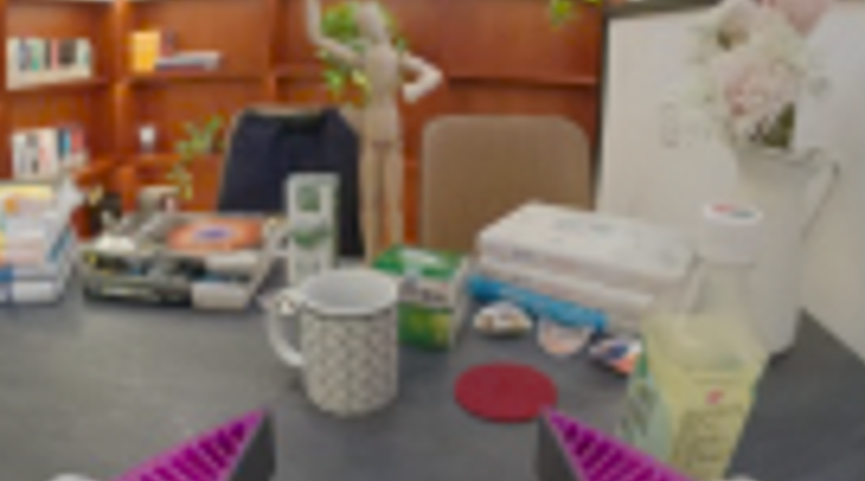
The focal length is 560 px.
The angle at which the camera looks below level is 20°.
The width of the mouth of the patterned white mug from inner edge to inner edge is 67 mm.
